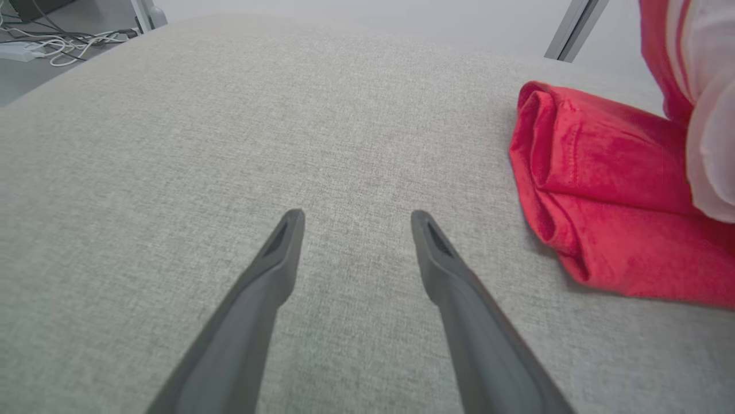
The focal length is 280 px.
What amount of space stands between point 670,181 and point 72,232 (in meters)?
0.312

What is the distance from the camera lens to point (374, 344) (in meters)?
0.113

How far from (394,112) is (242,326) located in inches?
7.07

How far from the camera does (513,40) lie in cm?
58.8

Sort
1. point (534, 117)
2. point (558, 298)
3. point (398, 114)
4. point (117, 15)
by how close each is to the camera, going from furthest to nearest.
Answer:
point (117, 15)
point (398, 114)
point (534, 117)
point (558, 298)

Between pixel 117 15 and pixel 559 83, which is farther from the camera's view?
pixel 117 15

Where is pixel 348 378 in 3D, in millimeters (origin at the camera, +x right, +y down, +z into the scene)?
(-7, 69, 106)

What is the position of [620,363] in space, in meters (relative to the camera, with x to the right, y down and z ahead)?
(0.107, 0.070, 0.112)

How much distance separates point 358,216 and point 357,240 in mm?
14

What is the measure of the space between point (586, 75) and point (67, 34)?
5.857 feet

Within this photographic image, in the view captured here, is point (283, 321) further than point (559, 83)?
No

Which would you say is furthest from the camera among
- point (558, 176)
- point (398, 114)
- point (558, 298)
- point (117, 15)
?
point (117, 15)

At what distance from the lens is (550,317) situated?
12.2 cm

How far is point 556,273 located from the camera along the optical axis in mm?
134

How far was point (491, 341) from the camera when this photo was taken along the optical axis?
0.061 m

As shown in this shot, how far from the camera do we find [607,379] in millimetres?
109

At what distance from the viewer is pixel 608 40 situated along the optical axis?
553 mm

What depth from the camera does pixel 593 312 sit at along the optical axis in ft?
0.406

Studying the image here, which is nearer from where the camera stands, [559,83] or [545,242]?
[545,242]

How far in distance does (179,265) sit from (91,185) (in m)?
0.084

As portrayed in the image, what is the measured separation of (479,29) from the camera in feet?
1.930

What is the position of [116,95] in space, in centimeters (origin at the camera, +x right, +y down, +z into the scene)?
(-19.9, -8.1, 21.6)

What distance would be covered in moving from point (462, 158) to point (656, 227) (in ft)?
0.351
